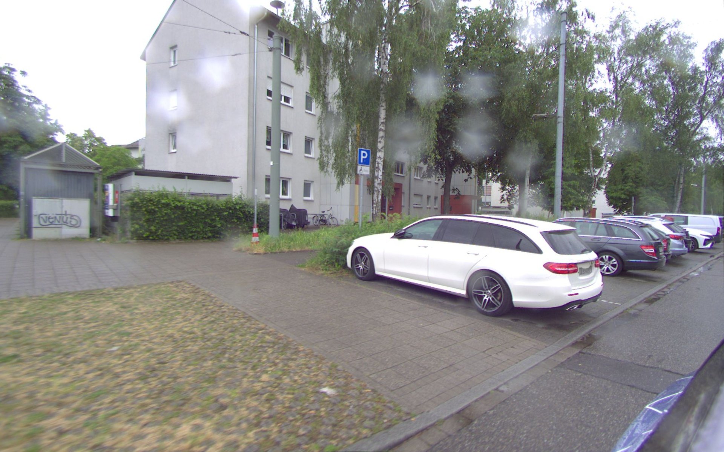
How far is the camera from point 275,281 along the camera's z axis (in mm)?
7124

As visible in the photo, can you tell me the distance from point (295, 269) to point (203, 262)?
232cm

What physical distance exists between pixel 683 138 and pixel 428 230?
3504 cm

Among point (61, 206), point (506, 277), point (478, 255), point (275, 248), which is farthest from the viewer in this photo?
point (61, 206)

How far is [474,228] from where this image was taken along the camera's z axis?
608 cm

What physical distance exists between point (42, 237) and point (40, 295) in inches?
362

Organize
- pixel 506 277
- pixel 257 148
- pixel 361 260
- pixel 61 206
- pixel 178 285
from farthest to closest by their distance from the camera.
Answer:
1. pixel 257 148
2. pixel 61 206
3. pixel 361 260
4. pixel 178 285
5. pixel 506 277

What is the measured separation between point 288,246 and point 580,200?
168 feet

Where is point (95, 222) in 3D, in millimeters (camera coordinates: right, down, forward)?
(-10421, 37, 14882)

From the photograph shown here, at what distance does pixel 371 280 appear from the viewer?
7738mm

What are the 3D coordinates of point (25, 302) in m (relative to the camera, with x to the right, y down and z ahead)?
(-4.58, 1.08, 5.16)

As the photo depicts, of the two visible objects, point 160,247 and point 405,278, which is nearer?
point 405,278

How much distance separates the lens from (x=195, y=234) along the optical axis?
13.4m

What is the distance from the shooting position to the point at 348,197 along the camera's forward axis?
23.3 meters

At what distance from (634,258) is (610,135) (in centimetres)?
2309

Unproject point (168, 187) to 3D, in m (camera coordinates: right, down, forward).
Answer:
(-6.95, -1.22, 13.80)

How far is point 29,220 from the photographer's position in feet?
41.5

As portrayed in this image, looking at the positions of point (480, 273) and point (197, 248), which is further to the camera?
point (197, 248)

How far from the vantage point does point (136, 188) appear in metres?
13.0

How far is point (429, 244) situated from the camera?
6.61m

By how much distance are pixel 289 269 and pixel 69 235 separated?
975cm

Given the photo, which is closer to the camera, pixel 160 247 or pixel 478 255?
pixel 478 255

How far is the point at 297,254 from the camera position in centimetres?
1066
